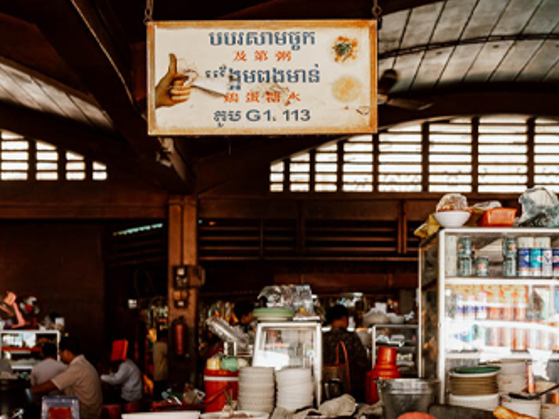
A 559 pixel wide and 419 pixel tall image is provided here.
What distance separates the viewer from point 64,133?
10.5 meters

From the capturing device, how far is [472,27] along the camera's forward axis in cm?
784

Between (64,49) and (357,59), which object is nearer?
(357,59)

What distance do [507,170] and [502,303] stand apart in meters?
4.49

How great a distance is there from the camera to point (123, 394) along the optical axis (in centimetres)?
903

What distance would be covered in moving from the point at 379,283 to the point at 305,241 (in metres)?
1.12

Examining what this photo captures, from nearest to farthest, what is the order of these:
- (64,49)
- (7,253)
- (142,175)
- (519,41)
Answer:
(64,49), (519,41), (142,175), (7,253)

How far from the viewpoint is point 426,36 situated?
7891 millimetres

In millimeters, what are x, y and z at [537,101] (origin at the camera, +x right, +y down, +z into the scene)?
(3149, -1306, 10106)

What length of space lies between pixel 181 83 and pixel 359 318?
7.47m

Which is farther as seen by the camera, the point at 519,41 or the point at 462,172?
the point at 462,172

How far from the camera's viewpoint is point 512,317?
19.8ft

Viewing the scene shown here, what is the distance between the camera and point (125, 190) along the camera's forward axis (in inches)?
414

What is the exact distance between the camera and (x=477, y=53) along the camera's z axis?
872 centimetres

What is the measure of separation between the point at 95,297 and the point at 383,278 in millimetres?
4215

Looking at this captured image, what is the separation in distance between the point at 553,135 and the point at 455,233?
5081 millimetres

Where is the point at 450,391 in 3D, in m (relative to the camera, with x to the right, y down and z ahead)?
(1.14, 1.21, 5.45)

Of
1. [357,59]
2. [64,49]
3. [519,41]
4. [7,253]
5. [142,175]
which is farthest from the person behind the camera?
[7,253]

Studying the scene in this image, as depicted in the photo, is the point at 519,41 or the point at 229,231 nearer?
the point at 519,41

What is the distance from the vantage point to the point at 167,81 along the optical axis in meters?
3.36

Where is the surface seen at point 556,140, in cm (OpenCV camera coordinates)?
(344, -85, 1026)

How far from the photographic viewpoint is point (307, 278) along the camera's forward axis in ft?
34.9

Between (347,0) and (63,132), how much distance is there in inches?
240
